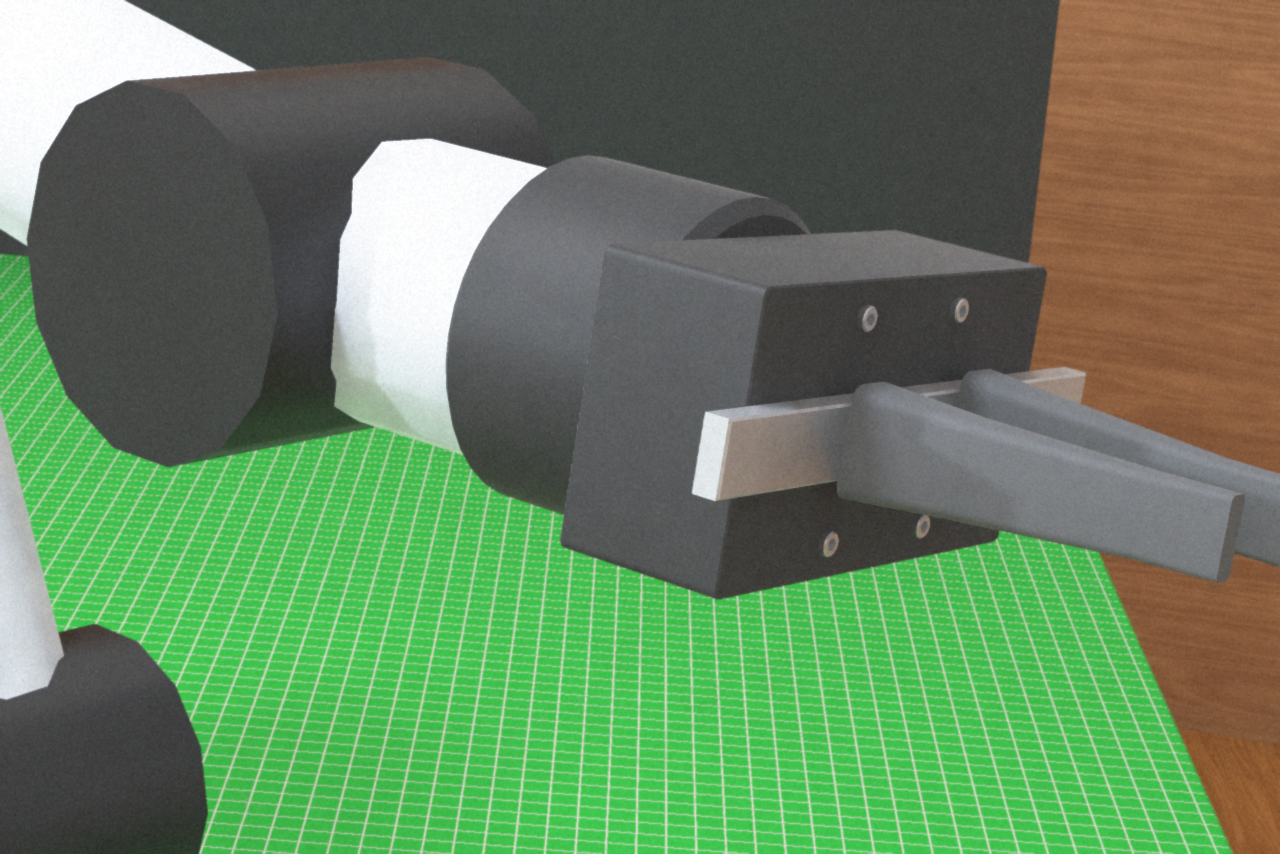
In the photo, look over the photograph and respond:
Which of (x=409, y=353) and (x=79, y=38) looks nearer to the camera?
(x=409, y=353)

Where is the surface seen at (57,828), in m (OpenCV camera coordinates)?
(-0.150, 0.103, 0.813)

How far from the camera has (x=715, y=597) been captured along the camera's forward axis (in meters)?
0.576

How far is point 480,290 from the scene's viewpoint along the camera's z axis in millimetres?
624

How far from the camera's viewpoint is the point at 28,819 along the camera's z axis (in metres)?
0.806

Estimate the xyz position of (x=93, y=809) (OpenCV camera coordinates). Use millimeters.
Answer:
(-142, 99, 821)

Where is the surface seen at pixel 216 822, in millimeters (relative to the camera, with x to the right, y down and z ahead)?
(-157, 147, 1175)

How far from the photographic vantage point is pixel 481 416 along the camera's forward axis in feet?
2.059

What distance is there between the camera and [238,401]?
2.136 feet

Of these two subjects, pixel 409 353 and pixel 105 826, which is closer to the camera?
pixel 409 353

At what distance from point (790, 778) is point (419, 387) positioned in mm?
649

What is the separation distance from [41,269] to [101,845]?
197 mm

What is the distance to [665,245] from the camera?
593mm

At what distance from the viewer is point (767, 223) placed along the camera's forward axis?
62.6 cm

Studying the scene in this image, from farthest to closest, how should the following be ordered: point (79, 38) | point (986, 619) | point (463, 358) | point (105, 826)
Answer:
1. point (986, 619)
2. point (105, 826)
3. point (79, 38)
4. point (463, 358)

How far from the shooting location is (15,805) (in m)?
0.803

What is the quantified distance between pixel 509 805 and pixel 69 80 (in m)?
0.554

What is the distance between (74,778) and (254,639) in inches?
21.92

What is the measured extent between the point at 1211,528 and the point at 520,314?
144mm

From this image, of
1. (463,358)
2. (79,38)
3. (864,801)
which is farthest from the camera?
(864,801)

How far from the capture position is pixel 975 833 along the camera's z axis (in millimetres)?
1227

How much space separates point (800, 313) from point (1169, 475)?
0.237 ft
